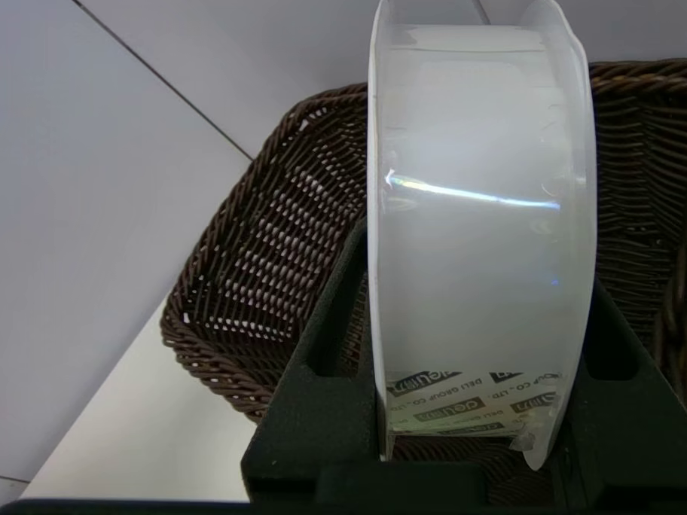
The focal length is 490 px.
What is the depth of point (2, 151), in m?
0.418
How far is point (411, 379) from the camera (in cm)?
7.6
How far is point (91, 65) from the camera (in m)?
0.453
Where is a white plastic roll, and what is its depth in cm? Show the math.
Pixel: (482, 193)
Endpoints: (368, 234), (595, 232)
Apparent size = sqrt((595 - 368)^2 + (234 - 232)^2) = 227 px
Real size ≈ 3.1 cm
Distance from the camera = focal length * real size / apparent size = 490 * 3.1 / 227 = 6.7 cm
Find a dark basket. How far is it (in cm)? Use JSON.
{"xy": [679, 107], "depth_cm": 19.2}
